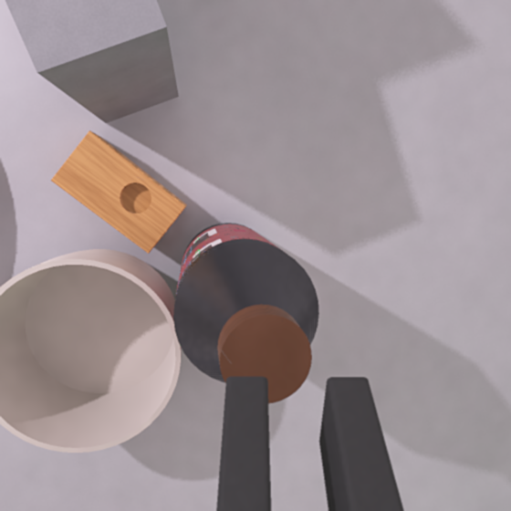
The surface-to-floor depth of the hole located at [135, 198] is 0.7 centimeters.
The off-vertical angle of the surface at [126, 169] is 90 deg.
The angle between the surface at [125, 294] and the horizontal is 0 deg.
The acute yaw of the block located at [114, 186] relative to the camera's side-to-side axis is 39 deg.
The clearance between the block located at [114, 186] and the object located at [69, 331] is 0.9 centimeters.
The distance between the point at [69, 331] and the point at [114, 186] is 10.6 centimeters.
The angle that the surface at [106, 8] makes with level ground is 0 deg.
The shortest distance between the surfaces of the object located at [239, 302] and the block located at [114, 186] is 1.7 centimeters.
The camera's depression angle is 79 deg.
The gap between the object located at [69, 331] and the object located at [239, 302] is 0.7 centimeters.
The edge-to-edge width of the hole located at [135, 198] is 1.8 centimeters.
